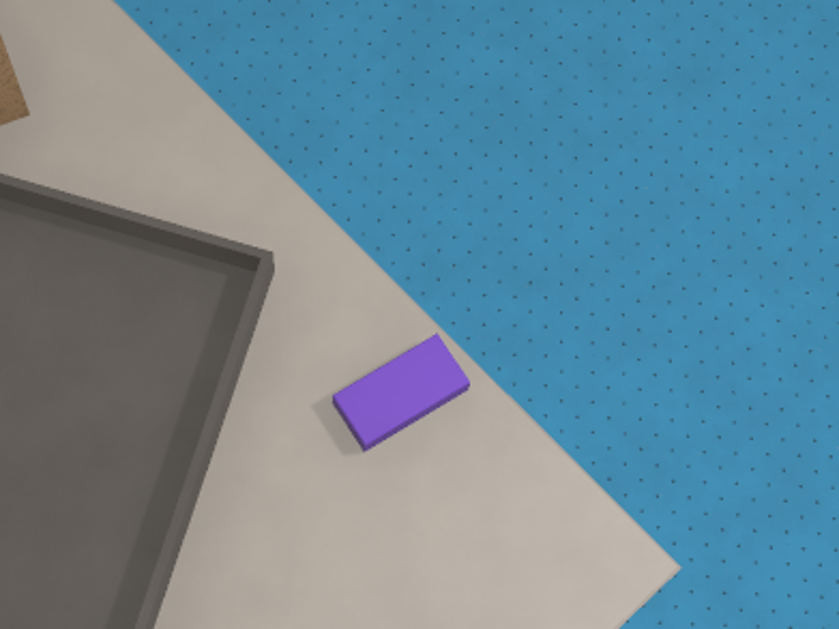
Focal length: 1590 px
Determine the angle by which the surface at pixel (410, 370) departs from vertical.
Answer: 90°
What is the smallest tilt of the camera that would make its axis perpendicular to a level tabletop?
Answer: 21°
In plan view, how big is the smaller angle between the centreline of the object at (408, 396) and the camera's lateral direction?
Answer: 33°
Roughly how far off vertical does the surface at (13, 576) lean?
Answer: 90°
